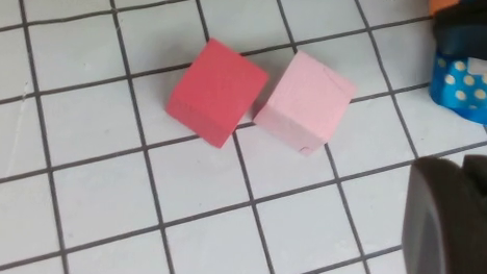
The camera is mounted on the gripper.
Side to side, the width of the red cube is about 35 millimetres.
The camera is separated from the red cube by 309 millimetres.
